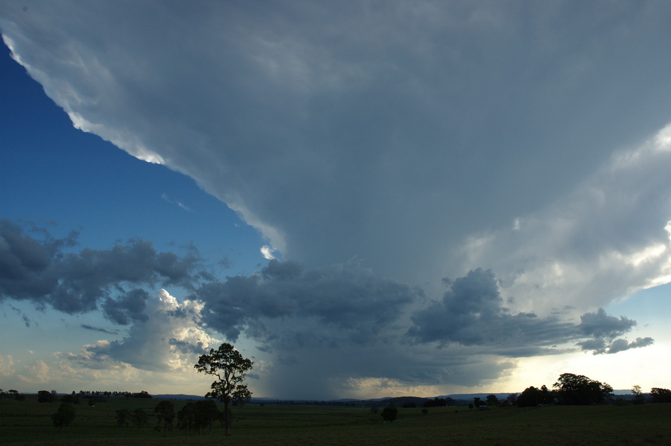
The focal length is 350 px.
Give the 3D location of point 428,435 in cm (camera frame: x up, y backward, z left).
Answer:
(-3028, -5016, -1329)

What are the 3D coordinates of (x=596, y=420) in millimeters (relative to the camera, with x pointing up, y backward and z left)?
(-36521, -65125, -48435)

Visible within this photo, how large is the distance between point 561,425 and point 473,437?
21.8 metres

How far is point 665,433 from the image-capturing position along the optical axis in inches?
1613

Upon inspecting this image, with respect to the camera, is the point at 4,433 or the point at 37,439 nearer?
the point at 37,439

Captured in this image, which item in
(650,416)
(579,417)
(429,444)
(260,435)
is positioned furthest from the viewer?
(579,417)

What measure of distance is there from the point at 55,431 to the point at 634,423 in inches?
4419

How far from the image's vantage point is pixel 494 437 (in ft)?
143

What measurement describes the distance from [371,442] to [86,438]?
127 feet

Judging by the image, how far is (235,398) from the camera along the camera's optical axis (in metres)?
55.2

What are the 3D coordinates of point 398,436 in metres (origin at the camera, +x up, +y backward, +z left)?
(-30.25, -49.84, -9.00)

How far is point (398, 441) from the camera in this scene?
4438 cm

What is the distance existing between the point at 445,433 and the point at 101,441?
45.1 meters

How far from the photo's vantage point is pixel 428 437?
47469 mm

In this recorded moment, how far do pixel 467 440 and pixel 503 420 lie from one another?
145ft

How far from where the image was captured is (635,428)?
4719cm

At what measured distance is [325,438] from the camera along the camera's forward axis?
47.7 metres

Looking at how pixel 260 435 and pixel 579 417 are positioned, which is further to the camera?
pixel 579 417

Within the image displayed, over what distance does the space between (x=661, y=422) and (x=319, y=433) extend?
52195 millimetres

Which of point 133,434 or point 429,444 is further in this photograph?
point 133,434

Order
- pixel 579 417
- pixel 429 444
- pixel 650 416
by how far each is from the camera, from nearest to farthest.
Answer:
pixel 429 444 < pixel 650 416 < pixel 579 417

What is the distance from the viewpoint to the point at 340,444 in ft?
136

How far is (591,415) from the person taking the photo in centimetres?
7938
